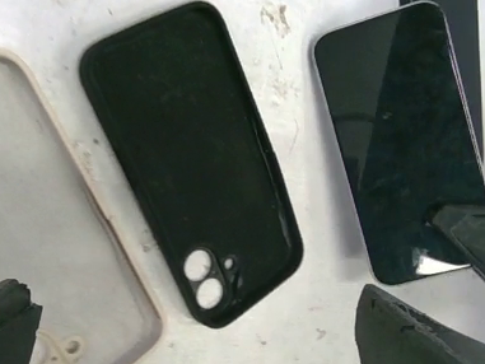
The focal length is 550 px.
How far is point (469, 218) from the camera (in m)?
0.291
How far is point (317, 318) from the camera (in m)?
0.336
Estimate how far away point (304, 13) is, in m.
0.298
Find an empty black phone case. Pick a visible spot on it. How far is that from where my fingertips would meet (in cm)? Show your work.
Where the fingertips would meet: pixel (190, 293), depth: about 14.9 cm
Empty black phone case: pixel (190, 162), depth: about 26.8 cm
Forward = object depth - fingertip depth = 26.8 - 14.9 = 11.9 cm
Right of the fingertips: about -0.4 cm
Down from the fingertips: about -5.0 cm
Straight-line distance = sqrt(forward^2 + right^2 + down^2) = sqrt(11.9^2 + (-0.4)^2 + (-5.0)^2) = 12.9 cm
